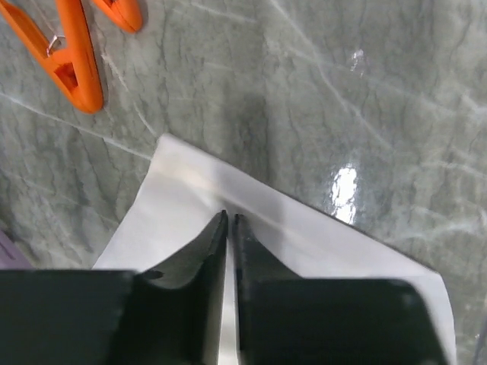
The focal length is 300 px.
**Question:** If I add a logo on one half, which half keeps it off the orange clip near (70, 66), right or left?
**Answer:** Right.

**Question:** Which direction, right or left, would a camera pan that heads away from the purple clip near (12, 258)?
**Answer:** Right.

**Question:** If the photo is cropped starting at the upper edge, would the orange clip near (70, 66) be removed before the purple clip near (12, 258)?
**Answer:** Yes.

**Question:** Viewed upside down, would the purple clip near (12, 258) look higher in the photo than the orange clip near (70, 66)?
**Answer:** Yes.

